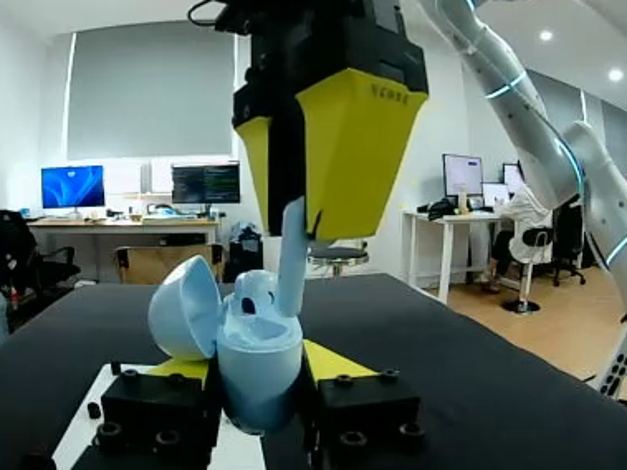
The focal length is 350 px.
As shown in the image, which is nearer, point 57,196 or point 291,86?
point 291,86

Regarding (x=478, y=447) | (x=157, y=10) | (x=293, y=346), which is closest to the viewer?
(x=293, y=346)

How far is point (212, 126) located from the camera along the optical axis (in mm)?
2639

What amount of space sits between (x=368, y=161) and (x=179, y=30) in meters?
3.17

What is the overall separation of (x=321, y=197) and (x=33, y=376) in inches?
15.30

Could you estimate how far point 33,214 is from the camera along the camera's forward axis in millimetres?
2108

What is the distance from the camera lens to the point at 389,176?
3.18 inches

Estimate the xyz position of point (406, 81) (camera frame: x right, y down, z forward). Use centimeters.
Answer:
(2.2, -3.3, 7.1)

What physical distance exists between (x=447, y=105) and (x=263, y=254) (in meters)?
2.14

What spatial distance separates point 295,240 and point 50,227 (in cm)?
248.7

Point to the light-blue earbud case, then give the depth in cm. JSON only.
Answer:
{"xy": [257, 345], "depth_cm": 9.0}

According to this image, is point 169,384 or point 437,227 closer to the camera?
point 169,384

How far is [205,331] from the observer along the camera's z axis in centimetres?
9.7

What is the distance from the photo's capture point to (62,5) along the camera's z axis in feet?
5.67

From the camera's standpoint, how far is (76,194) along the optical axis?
2254mm

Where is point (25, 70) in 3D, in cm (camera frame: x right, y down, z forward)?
(-235.3, -136.8, 191.6)

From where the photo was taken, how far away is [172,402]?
6.8 centimetres

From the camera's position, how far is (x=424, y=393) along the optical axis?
31.1 centimetres
